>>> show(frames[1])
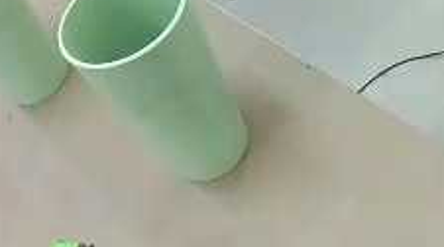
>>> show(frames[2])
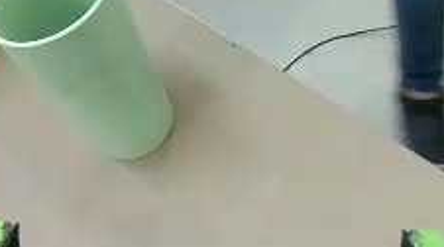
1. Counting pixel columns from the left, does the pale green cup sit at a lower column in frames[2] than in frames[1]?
yes
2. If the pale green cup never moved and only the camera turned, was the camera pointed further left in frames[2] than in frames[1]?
no
